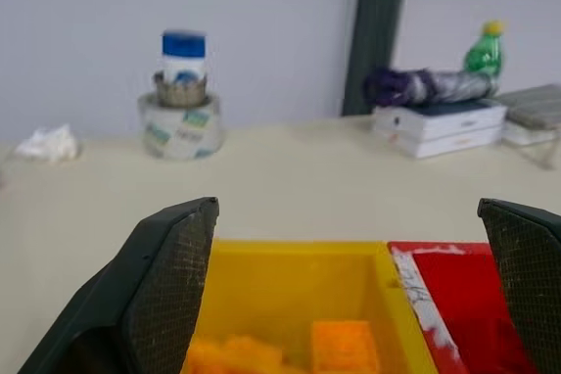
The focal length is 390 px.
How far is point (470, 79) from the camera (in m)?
0.555
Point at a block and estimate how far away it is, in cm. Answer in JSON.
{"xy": [345, 362], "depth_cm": 18.4}
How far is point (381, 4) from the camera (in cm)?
79.1
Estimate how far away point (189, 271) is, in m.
0.082
